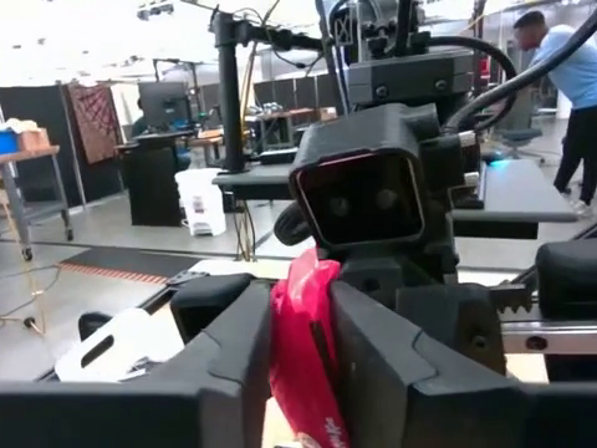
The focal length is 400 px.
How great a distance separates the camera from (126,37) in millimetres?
4542

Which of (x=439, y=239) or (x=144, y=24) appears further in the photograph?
(x=144, y=24)

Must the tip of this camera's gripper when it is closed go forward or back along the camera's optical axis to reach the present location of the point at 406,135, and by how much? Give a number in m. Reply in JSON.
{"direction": "forward", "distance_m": 0.043}

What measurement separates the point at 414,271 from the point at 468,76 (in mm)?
108

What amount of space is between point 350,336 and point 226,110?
996mm

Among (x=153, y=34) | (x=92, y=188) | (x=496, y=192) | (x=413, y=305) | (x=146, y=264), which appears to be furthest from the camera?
(x=92, y=188)

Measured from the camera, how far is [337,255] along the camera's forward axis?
0.579 ft

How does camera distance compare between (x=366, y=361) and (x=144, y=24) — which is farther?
(x=144, y=24)

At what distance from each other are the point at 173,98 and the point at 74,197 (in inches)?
70.07

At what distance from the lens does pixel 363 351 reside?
3.16 inches

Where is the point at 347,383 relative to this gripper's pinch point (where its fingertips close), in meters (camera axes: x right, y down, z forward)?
(0.010, 0.016, -0.019)

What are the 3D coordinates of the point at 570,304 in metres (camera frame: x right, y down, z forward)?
(0.096, 0.028, 0.150)

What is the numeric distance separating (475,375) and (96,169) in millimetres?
5724

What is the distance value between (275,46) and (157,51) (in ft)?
13.556

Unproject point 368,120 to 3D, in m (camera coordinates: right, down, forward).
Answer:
(0.028, -0.041, 0.164)

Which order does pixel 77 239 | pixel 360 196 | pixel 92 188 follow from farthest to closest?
pixel 92 188 → pixel 77 239 → pixel 360 196

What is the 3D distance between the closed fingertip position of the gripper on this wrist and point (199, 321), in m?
0.084

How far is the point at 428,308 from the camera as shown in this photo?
134mm

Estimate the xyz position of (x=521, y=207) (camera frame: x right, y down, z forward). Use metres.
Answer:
(0.452, -0.034, 0.859)

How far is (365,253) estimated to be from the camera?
0.173 m

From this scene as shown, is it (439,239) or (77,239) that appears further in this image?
(77,239)

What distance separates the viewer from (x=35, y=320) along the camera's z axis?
2.521 m

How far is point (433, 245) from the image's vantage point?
0.170 metres

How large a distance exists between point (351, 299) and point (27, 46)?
570.2cm

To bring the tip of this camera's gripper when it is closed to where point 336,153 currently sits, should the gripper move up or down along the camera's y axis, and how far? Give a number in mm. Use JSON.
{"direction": "up", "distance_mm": 46}

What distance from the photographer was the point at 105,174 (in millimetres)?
5175

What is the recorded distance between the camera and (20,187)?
13.275 ft
